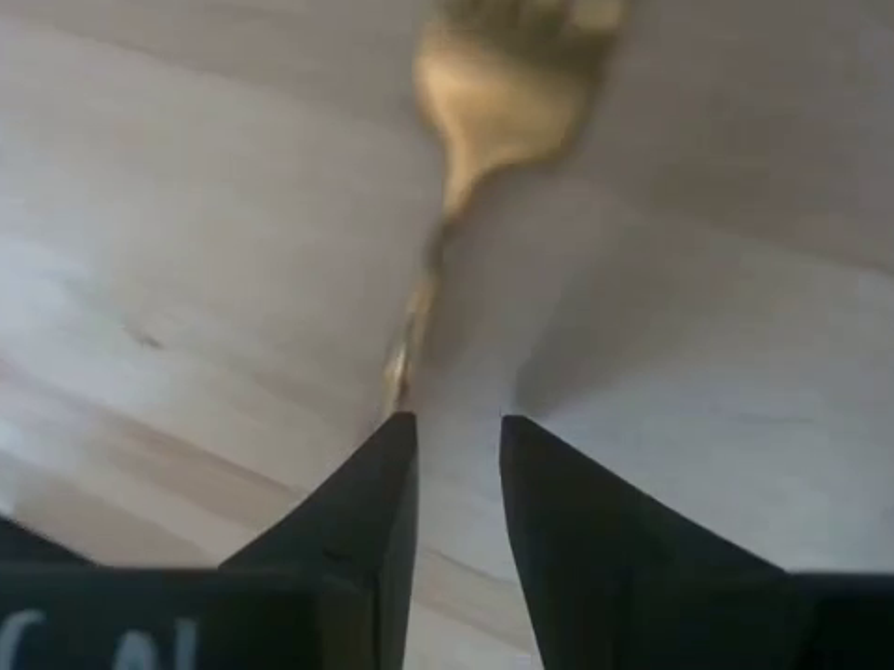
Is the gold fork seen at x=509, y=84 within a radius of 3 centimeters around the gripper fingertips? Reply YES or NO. NO
